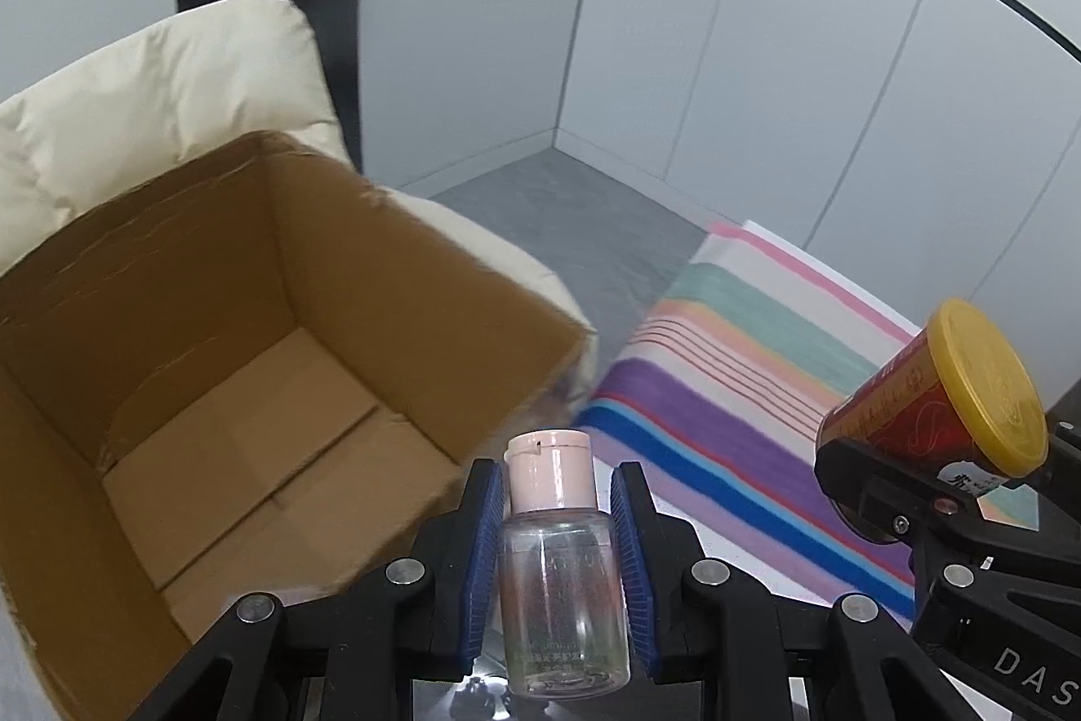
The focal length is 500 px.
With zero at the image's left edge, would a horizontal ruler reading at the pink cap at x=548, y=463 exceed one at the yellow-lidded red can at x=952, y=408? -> no
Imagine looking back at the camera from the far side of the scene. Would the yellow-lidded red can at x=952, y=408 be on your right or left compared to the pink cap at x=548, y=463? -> left
